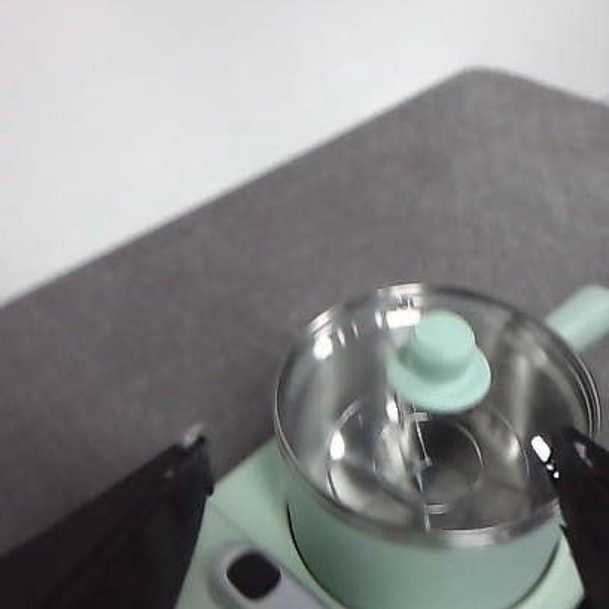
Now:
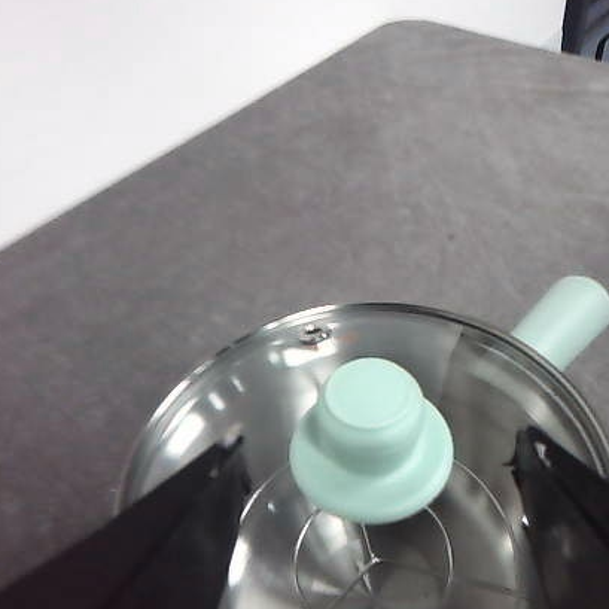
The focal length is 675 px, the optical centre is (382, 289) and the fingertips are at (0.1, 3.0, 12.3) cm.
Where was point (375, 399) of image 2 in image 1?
[446, 336]
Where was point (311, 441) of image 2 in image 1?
[401, 362]
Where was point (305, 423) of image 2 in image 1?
[398, 352]
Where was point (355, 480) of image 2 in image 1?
[425, 384]
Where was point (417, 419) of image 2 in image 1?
[471, 353]
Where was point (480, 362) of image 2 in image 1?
[516, 338]
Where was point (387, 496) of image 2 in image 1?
[445, 396]
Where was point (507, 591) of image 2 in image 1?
[516, 490]
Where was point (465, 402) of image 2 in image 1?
[502, 361]
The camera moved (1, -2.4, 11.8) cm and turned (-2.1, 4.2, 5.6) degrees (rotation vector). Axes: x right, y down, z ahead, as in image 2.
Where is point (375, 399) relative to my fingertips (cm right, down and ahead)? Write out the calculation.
Match in image 1: (446, 336)
Lens distortion: small
Corrected for the turn = (446, 336) rotated by (2.1, -4.2, -5.6) degrees = (399, 307)
Parallax in y = 307 - 399 = -92 px
Pixels from centre = 307 - 289 = 18 px
Depth = (focal length × move down - pixels from centre × move ahead) / parallax = (675 × (-2.4) - 18 × 11.8) / (-92) = (-1620 - 212.4) / (-92) = -1832.4 / (-92) = 19.9 cm
Right of the camera = (x - centre x) × depth / focal length = (375 - 382) × 19.9 / 675 = -0.2 cm
Down from the camera = (y - centre y) × depth / focal length = (399 - 289) × 19.9 / 675 = 3.2 cm
Offset = (right, down, depth) - fingertips = (-0.2, 3.2, 19.9) - (0.1, 3.0, 12.3) = (-0.3, 0.2, 7.6) cm
If I closed now, would that point be between the fingertips? no
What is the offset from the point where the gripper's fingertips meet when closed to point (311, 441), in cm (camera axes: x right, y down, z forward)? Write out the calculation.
Match in image 1: (401, 362)
Lens distortion: small
Corrected for the turn = (401, 362) rotated by (2.1, -4.2, -5.6) degrees = (357, 337)
Parallax in y = 337 - 441 = -104 px
Pixels from centre = 337 - 289 = 48 px
Depth = (focal length × move down - pixels from centre × move ahead) / parallax = (675 × (-2.4) - 48 × 11.8) / (-104) = (-1620 - 566.4) / (-104) = -2186.4 / (-104) = 21.0 cm
Right of the camera = (x - centre x) × depth / focal length = (311 - 382) × 21.0 / 675 = -2.2 cm
Down from the camera = (y - centre y) × depth / focal length = (441 - 289) × 21.0 / 675 = 4.7 cm
Offset = (right, down, depth) - fingertips = (-2.2, 4.7, 21.0) - (0.1, 3.0, 12.3) = (-2.3, 1.7, 8.7) cm
If I closed now, would that point be between the fingertips? no
